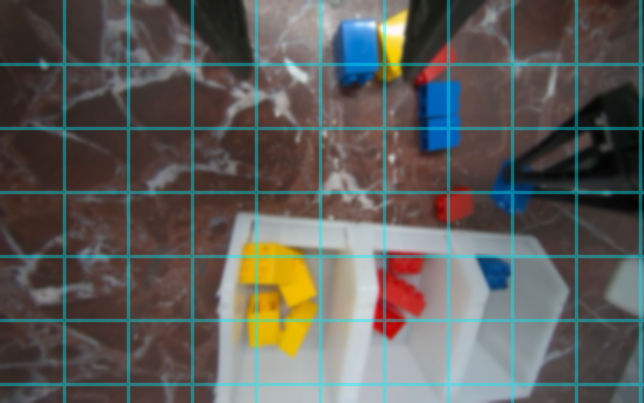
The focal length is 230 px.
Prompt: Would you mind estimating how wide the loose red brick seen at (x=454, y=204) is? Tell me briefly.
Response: Looks like 4.4 cm.

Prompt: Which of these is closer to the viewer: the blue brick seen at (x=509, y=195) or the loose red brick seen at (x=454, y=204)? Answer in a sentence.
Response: That's the blue brick.

